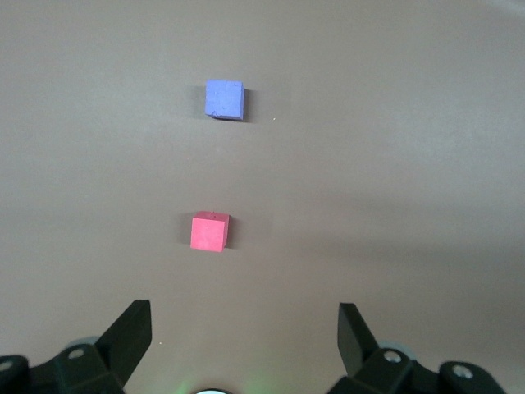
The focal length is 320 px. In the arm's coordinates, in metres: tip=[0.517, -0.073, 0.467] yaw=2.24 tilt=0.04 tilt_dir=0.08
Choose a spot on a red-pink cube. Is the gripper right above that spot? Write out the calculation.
Red-pink cube: pixel (208, 225)
Going straight down, the gripper lands at: (264, 203)
Gap right in the image ≈ -0.102 m
Gap up in the image ≈ -0.031 m
Image right, in the arm's axes = (cos(yaw), sin(yaw)) = (cos(2.24), sin(2.24)) = (-0.620, 0.784)
Image up, in the arm's axes = (-sin(yaw), cos(yaw)) = (-0.784, -0.620)
Move = gap right × image right + gap up × image up = -0.102 × (-0.620, 0.784) + (-0.031) × (-0.784, -0.620) = (0.088, -0.061) m
Goal = tip + move = (0.517, -0.073) + (0.088, -0.061) = (0.605, -0.134) m
Length of the move = √(0.088² + (-0.061)²) = 0.107 m
Lined up (within 0.02 m)? 0.107 ≥ 0.02, so no
